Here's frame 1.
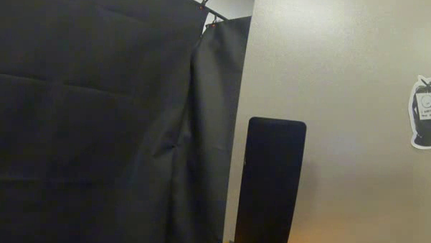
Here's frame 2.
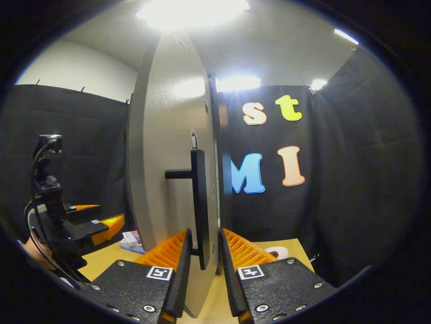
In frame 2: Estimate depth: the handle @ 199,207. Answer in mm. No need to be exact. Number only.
115

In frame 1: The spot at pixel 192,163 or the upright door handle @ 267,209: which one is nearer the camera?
upright door handle @ 267,209

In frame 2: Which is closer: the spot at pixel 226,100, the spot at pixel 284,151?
spot at pixel 284,151

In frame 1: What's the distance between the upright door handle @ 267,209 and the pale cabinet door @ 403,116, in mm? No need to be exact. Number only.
110

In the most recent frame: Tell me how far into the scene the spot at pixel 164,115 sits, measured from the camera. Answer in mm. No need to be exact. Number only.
138

